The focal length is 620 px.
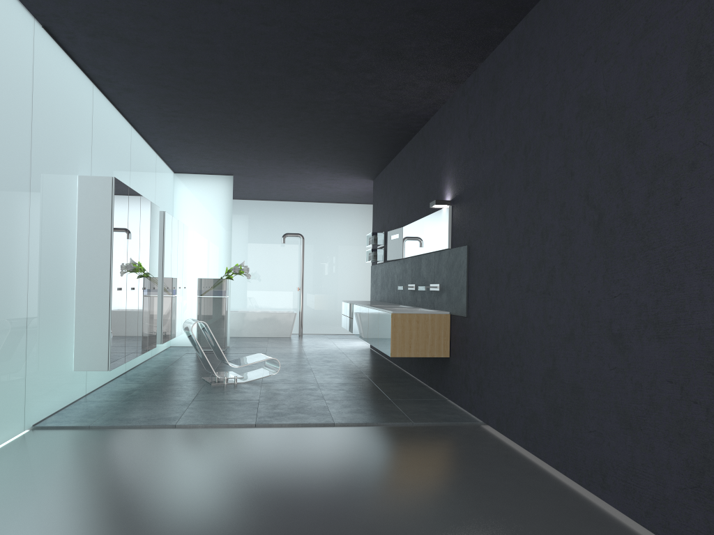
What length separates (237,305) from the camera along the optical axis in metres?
17.4

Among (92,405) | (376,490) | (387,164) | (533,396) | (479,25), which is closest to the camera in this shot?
(376,490)

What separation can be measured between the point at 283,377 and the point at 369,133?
4009 millimetres

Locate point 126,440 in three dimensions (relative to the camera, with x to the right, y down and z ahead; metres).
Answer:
(-2.02, 1.40, 5.42)

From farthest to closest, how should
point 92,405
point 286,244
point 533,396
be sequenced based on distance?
point 286,244 → point 92,405 → point 533,396

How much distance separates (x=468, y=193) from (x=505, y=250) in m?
1.37

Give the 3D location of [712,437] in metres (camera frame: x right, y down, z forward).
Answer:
(1.74, 0.77, 3.03)

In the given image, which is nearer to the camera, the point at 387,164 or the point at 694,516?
the point at 694,516

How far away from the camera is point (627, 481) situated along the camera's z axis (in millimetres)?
3741

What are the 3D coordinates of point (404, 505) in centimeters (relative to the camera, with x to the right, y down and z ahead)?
(30, 143, 394)

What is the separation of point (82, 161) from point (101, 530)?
4943 millimetres

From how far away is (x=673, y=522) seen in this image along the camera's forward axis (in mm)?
3311

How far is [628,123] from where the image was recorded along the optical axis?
3.81 meters

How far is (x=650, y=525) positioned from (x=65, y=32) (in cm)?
640

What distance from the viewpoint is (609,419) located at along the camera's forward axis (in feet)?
13.0

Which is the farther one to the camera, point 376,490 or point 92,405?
point 92,405

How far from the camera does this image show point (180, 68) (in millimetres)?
6944

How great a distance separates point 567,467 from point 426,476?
1.03 m

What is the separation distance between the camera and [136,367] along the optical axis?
32.8 ft

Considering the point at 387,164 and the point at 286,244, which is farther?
the point at 286,244

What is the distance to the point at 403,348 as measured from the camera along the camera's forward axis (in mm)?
7493

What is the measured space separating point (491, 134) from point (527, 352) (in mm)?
2311

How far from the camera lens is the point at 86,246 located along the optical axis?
6996mm
